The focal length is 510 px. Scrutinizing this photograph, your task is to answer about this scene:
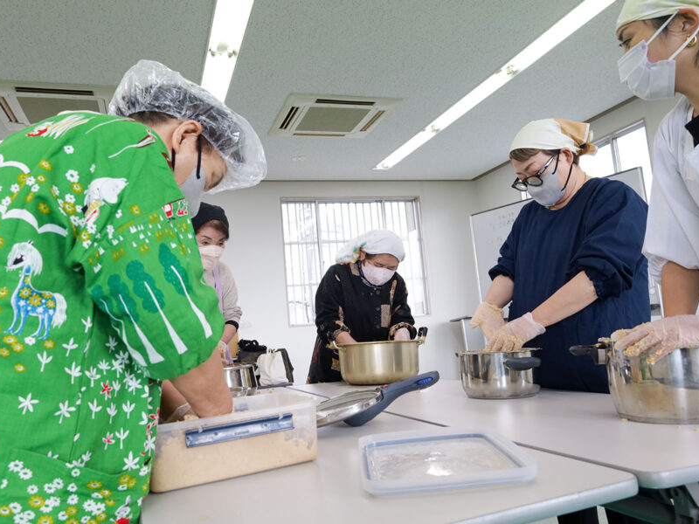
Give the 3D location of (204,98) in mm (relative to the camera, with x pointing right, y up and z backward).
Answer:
(-310, 349, -1093)

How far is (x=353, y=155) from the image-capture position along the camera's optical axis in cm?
551

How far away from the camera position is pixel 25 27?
2.84 metres

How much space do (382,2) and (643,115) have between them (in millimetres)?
2919

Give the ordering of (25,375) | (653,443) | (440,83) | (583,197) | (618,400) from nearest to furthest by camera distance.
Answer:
(25,375) < (653,443) < (618,400) < (583,197) < (440,83)

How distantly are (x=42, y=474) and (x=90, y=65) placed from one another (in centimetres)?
334

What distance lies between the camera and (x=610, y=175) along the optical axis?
14.3 feet

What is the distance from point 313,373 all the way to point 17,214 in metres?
2.19

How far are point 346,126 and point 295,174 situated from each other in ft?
5.14

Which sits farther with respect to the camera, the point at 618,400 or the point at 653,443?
the point at 618,400

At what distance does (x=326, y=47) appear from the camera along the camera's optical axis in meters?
3.32

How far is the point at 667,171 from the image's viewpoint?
1350mm

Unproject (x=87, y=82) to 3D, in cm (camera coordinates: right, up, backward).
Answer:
(-178, 122, -349)

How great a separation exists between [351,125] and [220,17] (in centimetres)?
187

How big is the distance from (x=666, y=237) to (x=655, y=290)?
3348 mm

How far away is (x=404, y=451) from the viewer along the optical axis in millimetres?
857

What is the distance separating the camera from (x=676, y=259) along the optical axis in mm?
1312

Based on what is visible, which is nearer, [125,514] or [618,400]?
[125,514]

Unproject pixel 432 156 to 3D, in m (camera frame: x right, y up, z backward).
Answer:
(0.94, 1.19, -5.79)

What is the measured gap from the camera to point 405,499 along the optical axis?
2.15ft

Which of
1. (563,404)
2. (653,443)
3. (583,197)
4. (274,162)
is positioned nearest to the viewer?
(653,443)

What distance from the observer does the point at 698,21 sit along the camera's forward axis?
45.9 inches

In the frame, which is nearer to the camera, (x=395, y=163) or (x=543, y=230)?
(x=543, y=230)
